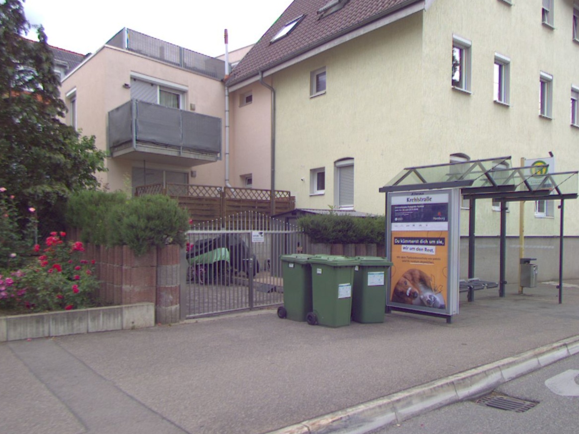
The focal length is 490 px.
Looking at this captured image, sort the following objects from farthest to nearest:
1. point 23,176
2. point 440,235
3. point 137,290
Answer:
point 23,176, point 440,235, point 137,290

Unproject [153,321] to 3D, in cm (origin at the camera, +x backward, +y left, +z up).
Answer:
(-725, 203, -150)

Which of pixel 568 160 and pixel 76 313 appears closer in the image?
pixel 76 313

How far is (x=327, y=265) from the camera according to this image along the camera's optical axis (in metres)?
7.63

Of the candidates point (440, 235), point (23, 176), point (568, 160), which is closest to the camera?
point (440, 235)

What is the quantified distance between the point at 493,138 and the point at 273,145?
7.15 meters

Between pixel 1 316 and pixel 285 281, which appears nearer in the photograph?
pixel 1 316

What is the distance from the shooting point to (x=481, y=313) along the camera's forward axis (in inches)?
355

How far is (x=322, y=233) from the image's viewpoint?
1002cm

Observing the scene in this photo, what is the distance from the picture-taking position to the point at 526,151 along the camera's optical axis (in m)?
15.7

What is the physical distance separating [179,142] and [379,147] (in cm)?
604

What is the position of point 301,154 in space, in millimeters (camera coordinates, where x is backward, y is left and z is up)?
(-16427, -388, 2001)

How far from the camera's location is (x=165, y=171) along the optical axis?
1729cm

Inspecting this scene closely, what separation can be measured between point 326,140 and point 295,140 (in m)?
1.54

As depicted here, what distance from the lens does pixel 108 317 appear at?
684 cm

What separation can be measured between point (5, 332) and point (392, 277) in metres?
6.14

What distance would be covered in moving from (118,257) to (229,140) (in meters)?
12.4

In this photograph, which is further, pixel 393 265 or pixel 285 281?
pixel 393 265

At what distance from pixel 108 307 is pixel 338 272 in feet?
11.2

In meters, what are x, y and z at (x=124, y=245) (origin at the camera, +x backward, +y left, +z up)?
(-7.40, 2.51, -0.42)

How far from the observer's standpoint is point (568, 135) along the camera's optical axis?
17519mm

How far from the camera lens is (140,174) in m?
16.5

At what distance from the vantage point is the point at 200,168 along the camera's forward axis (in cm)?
1835
